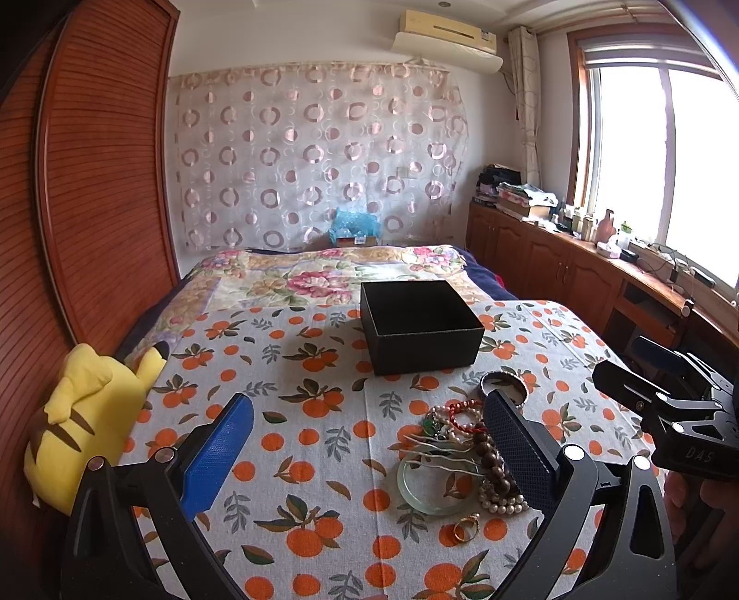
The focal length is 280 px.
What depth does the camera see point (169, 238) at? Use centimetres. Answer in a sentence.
Relative to the camera, point (169, 238) sits at a depth of 105.4 cm.
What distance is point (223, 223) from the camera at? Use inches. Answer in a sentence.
Along the camera's viewing axis, point (223, 223) is 75.1 in out.
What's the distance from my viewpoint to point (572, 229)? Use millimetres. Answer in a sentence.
Point (572, 229) has a depth from the camera of 1468 mm.
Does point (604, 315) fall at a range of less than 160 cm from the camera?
Yes.
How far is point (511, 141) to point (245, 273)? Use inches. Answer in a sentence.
The distance separating point (511, 141) and point (245, 273) is roughly 91.3 in.
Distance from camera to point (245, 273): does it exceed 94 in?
No.
